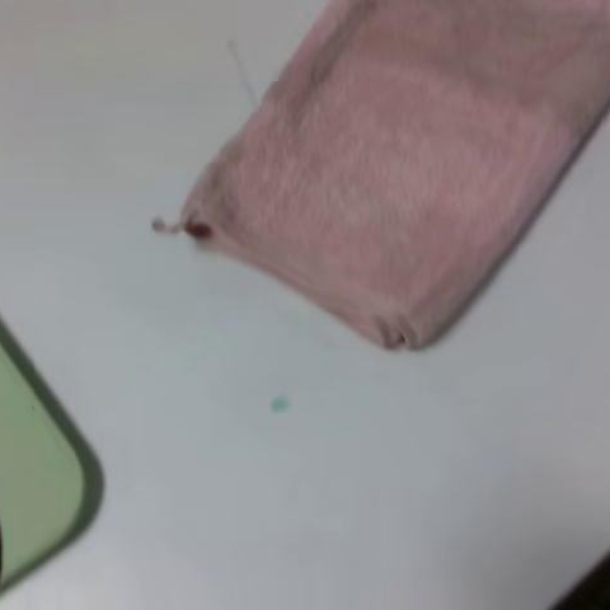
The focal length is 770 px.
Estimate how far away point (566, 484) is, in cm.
37.1
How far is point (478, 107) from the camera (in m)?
0.425
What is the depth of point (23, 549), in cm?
36.8
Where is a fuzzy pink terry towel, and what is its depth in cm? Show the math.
Pixel: (421, 123)
Edge pixels: (307, 37), (542, 199)
Apparent size = √((542 − 307)² + (199 − 37)²) = 285 px
Real size ≈ 15.9 cm
Depth = focal length × real size / apparent size = 770 × 15.9 / 285 = 43.0 cm
